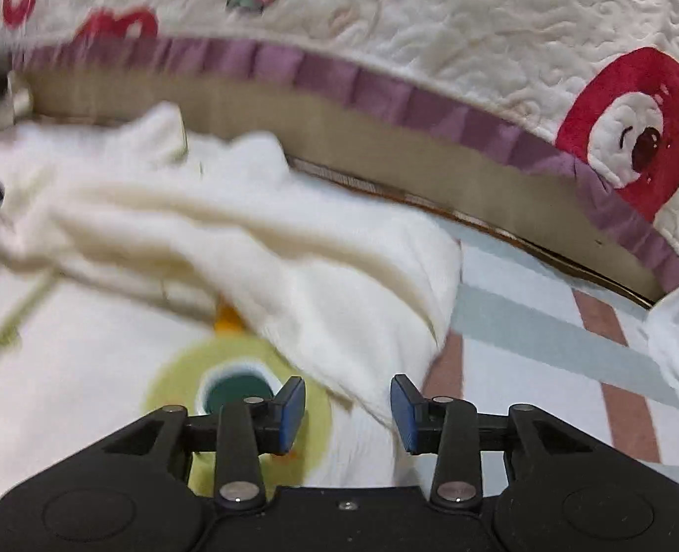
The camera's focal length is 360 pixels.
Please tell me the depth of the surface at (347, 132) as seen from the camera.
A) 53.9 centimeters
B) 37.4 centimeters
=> B) 37.4 centimeters
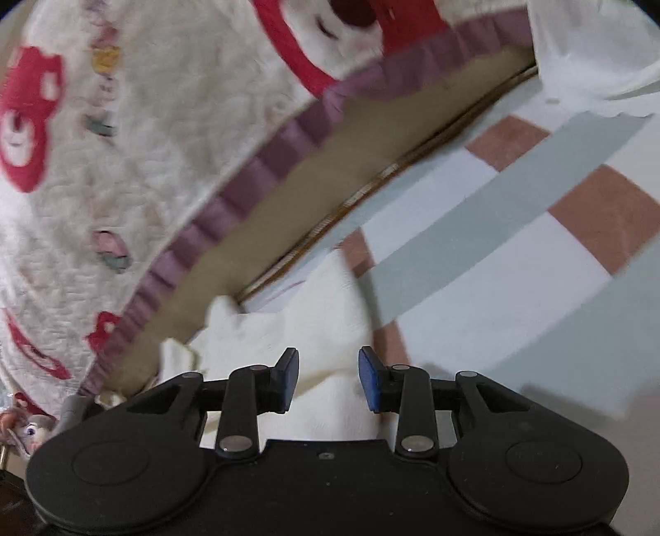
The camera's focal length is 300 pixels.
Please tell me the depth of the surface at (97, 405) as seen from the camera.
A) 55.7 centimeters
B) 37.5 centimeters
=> A) 55.7 centimeters
